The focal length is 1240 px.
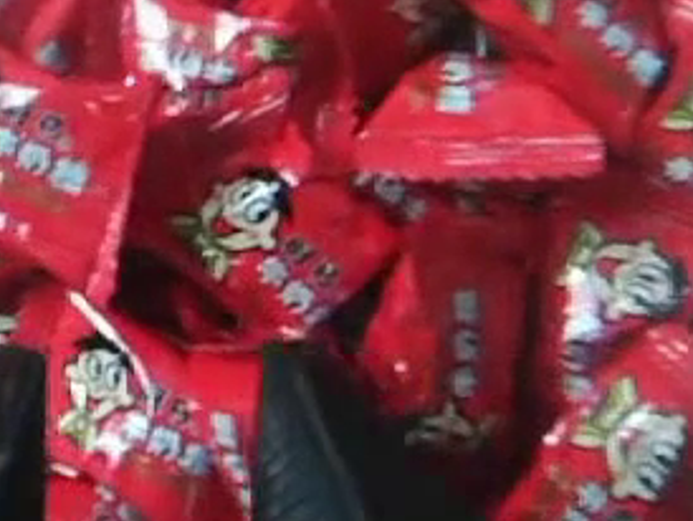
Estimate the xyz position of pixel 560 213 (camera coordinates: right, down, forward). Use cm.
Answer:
(3.0, -0.7, 18.3)

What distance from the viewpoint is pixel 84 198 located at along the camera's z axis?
158 millimetres

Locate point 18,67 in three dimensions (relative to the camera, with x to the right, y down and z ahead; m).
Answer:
(-0.043, -0.025, 0.158)

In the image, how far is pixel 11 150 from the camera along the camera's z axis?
0.157m

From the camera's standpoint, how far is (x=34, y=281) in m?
0.178

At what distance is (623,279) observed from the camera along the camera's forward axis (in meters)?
0.178

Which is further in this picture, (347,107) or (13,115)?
(347,107)

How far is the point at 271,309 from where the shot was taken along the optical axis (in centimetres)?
16.7

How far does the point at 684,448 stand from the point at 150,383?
0.220 feet

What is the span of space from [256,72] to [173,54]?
0.48 inches

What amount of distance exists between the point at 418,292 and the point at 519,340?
0.022 metres

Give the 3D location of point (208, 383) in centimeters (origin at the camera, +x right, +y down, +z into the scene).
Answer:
(-1.9, 1.6, 17.0)

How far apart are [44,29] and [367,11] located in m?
0.047

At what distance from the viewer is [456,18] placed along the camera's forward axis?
0.178m

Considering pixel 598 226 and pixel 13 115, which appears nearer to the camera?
pixel 13 115

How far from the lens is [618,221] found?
0.181m

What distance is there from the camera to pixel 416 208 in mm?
178

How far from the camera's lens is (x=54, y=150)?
0.157 m

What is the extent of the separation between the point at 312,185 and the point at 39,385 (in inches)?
2.61
